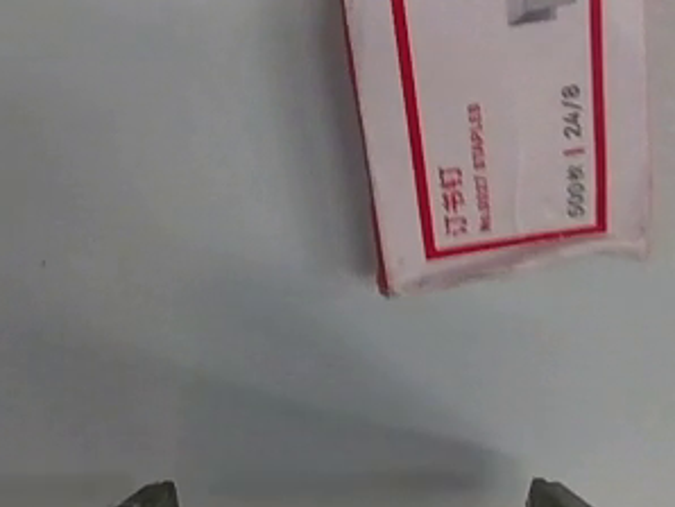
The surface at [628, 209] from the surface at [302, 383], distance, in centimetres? Close to 5.7 centimetres.
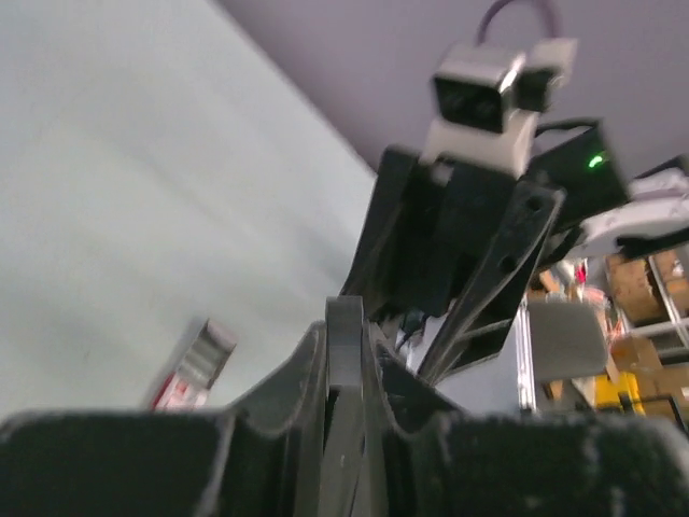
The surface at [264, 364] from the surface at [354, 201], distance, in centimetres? Close to 33.7 centimetres.
